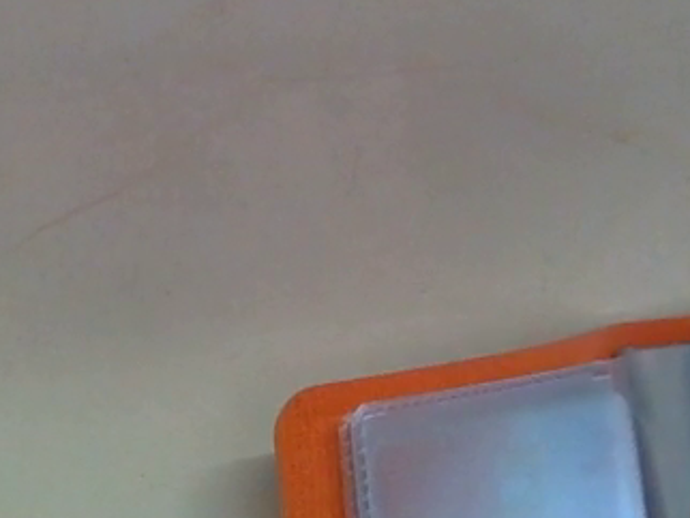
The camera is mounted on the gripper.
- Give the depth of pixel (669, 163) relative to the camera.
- Approximately 0.176 m
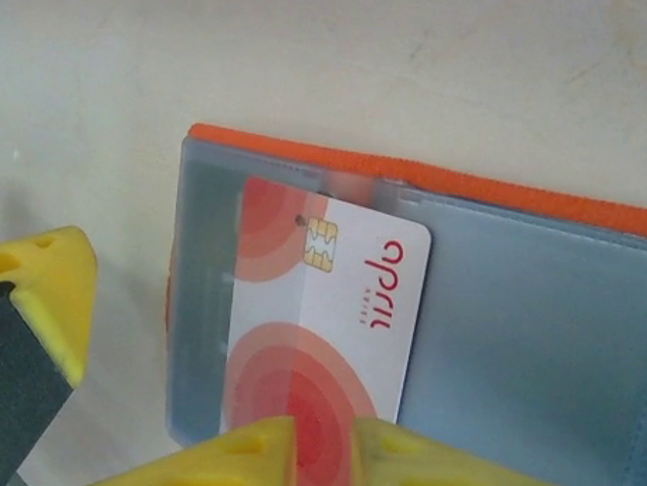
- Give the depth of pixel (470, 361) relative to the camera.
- Approximately 0.118 m
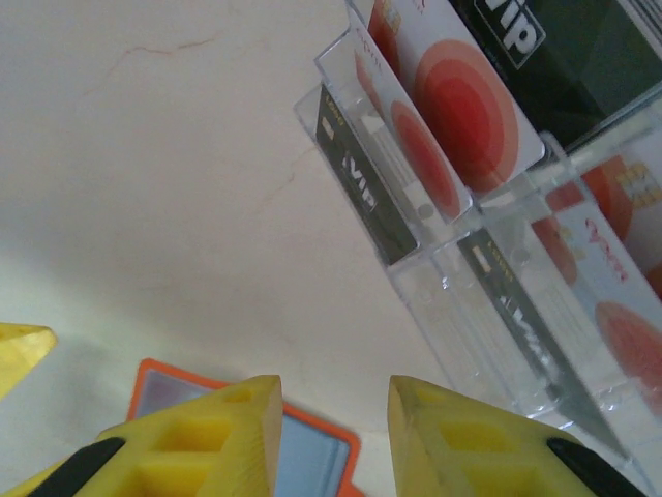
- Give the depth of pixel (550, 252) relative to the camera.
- Approximately 0.137 m
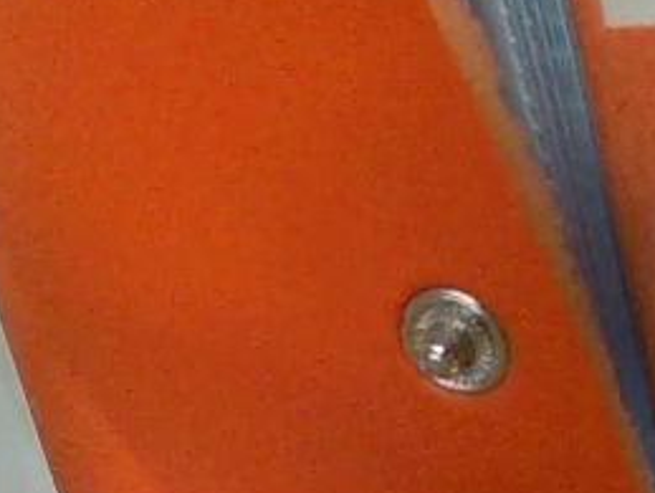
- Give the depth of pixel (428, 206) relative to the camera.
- Approximately 0.070 m
